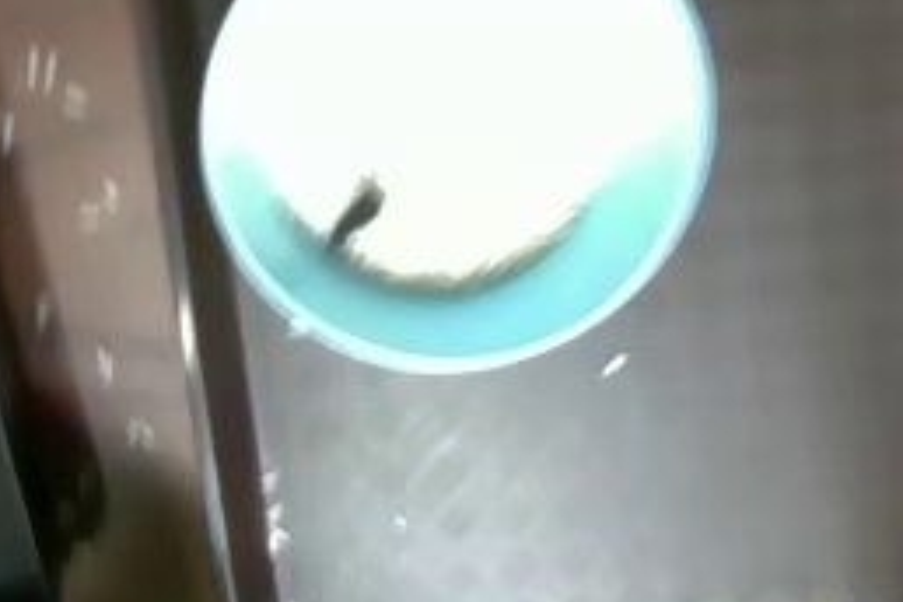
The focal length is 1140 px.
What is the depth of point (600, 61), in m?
0.310
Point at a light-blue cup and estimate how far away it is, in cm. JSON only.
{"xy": [470, 327], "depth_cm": 29.9}
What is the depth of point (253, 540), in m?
0.338
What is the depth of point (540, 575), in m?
0.347
